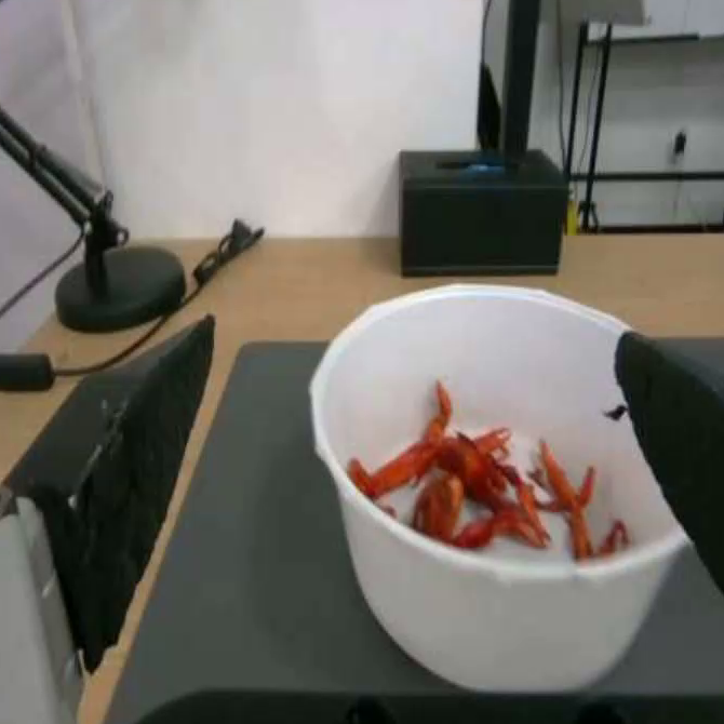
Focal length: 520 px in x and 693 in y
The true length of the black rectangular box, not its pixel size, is 20.0 cm.
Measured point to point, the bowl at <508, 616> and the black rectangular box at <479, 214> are 45.1 cm apart.
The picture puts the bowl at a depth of 23.5 cm.
